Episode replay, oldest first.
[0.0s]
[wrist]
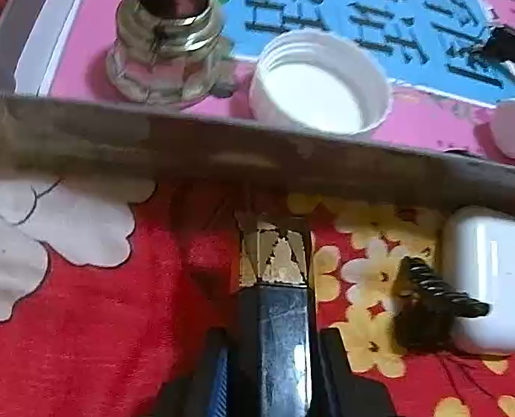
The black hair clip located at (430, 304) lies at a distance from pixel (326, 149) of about 6.4 cm.
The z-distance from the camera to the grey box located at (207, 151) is 13.8 cm.
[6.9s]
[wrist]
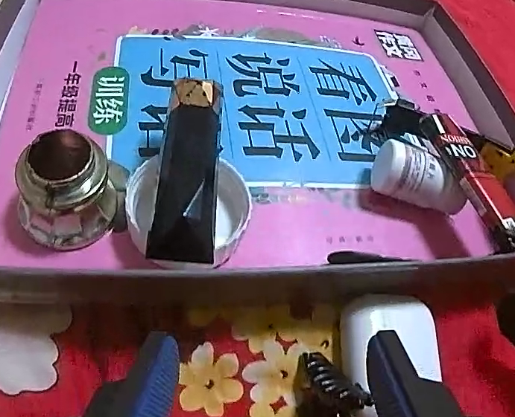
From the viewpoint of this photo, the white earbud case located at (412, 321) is 18.1 cm away.
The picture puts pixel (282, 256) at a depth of 19.2 cm.
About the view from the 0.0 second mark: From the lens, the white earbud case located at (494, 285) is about 15.0 cm away.
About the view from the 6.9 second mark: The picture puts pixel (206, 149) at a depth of 16.3 cm.
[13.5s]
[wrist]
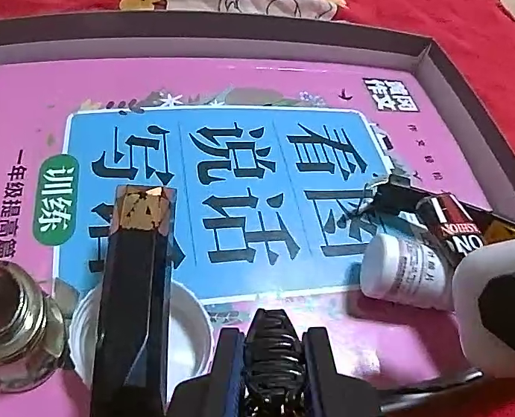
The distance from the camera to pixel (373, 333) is 17.9 cm.
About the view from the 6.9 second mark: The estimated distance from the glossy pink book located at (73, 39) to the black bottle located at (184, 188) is 15.4 cm.
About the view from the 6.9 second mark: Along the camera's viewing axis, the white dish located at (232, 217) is 18.3 cm out.
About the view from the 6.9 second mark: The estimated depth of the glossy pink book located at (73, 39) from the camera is 24.1 cm.
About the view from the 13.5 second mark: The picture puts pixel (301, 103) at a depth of 26.0 cm.
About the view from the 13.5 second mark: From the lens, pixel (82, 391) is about 14.5 cm away.
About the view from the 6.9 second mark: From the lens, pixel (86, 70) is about 23.0 cm away.
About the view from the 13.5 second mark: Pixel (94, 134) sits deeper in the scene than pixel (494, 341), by 9.9 cm.
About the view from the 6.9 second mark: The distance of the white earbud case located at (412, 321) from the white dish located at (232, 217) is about 8.7 cm.
